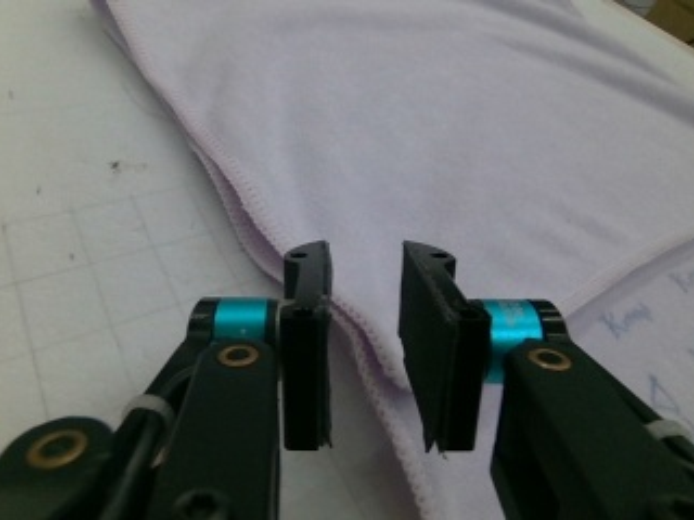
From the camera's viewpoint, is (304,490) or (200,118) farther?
(200,118)

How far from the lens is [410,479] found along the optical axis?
0.113 metres

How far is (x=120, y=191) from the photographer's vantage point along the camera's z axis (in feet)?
0.527

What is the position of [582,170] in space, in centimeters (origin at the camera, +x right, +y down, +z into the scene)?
(12.0, -4.6, 24.7)

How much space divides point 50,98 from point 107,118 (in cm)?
2.4

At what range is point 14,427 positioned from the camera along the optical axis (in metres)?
0.107

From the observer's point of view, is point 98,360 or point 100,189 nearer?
point 98,360

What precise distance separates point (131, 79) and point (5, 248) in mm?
103

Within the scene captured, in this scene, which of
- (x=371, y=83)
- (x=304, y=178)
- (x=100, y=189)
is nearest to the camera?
(x=100, y=189)

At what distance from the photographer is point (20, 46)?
197mm

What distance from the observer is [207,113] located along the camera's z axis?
0.633ft

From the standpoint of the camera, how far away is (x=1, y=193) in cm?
14.7

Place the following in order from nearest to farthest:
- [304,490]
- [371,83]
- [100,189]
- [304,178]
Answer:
[304,490]
[100,189]
[304,178]
[371,83]

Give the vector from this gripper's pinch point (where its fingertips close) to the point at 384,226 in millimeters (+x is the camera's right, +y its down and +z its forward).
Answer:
(11, -20, 65)

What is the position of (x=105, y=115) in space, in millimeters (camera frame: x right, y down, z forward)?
(-97, -58, 183)

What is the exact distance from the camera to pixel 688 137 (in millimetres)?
308

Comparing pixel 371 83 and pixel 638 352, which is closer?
pixel 638 352

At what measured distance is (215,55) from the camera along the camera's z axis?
221 millimetres

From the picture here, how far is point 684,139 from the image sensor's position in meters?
0.305

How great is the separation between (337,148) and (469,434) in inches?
5.73

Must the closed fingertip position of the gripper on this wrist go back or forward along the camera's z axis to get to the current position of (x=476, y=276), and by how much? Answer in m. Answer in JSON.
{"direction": "forward", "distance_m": 0.064}

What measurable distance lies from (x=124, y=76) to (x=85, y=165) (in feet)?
0.200

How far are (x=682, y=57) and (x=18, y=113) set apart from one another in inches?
19.46

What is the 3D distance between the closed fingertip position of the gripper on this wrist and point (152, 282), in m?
0.068

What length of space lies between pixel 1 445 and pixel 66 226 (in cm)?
6.9

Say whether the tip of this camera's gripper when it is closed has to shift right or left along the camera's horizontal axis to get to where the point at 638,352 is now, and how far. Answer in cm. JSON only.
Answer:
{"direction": "right", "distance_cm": 10.4}

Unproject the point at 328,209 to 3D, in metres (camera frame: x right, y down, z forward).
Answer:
(-0.007, -0.019, 0.176)
